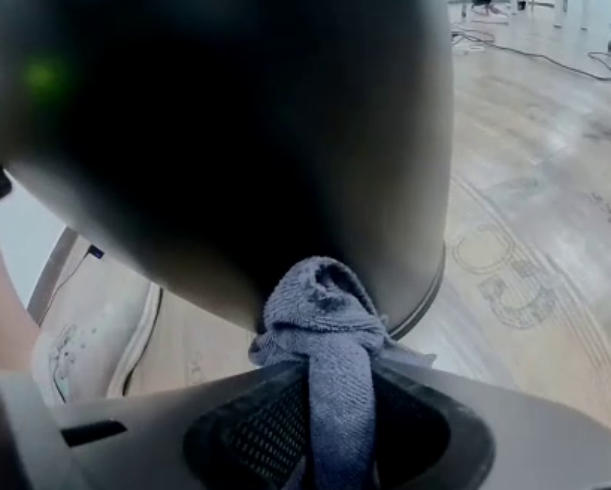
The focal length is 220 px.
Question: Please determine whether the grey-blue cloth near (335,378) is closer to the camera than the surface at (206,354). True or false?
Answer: true

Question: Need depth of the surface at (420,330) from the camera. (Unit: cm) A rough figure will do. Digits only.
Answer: 16

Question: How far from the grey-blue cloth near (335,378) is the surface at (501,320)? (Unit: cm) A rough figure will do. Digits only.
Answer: 16

